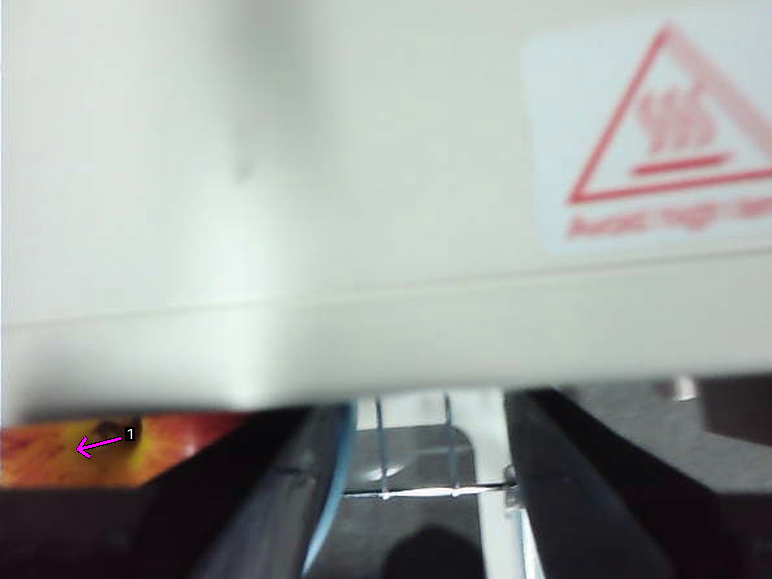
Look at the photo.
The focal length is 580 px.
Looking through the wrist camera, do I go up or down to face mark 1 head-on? down
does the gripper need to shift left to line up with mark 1 Yes
